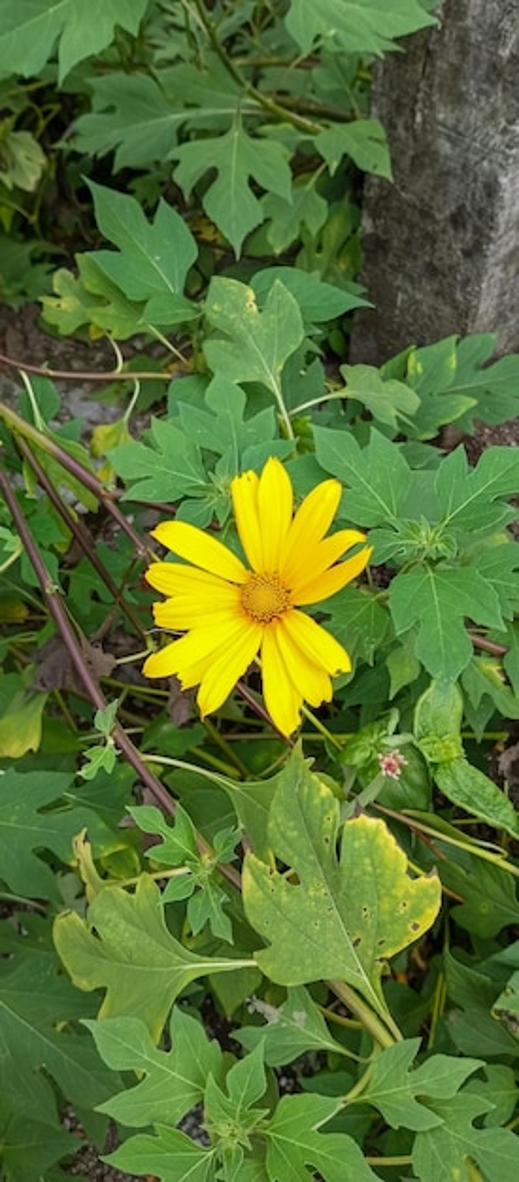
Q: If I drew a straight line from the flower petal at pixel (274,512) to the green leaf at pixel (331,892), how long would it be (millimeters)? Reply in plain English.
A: Roughly 147 millimeters.
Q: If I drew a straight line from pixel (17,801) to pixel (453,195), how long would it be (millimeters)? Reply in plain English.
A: Roughly 440 millimeters.
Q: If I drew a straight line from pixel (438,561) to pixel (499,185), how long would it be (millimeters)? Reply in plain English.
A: Roughly 307 millimeters.
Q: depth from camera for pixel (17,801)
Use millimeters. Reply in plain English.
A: The depth is 712 millimeters.
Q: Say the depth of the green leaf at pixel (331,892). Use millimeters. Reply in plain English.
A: Roughly 643 millimeters from the viewpoint.
